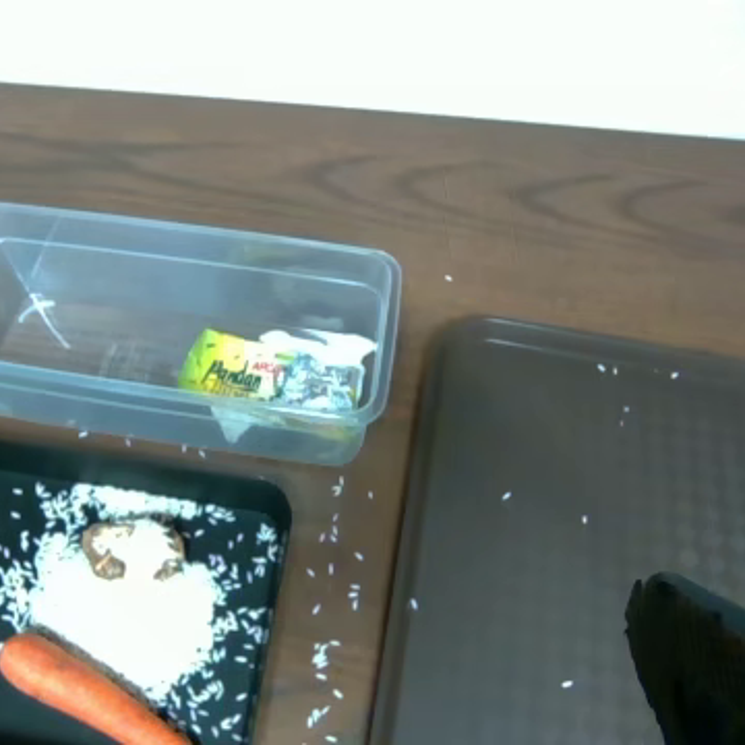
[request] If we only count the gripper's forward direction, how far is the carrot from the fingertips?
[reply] 8 inches
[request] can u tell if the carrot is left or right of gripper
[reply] left
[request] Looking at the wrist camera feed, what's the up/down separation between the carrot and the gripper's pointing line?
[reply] 10 inches down
